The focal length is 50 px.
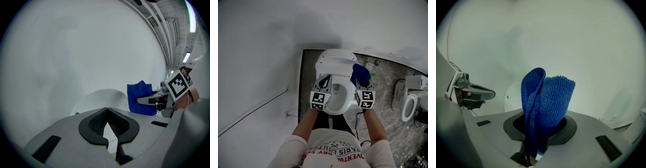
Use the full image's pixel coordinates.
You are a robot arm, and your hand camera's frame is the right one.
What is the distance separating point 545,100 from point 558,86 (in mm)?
20

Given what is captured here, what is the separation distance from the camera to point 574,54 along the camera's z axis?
0.272 m

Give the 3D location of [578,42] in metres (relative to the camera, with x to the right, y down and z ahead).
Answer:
(0.271, -0.301, 0.262)

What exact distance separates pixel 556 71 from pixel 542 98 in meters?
0.267

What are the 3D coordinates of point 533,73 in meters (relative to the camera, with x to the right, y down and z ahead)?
(-0.014, -0.019, 0.092)

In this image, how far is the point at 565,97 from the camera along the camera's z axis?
5.0cm

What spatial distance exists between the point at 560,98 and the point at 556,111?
14mm

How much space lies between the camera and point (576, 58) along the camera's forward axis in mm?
275

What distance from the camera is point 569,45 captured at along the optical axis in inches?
10.56

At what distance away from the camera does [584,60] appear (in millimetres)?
271

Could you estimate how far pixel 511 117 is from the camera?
0.054 m

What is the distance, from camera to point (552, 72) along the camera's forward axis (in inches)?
11.58

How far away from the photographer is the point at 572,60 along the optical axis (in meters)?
0.278

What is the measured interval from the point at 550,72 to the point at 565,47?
198 mm
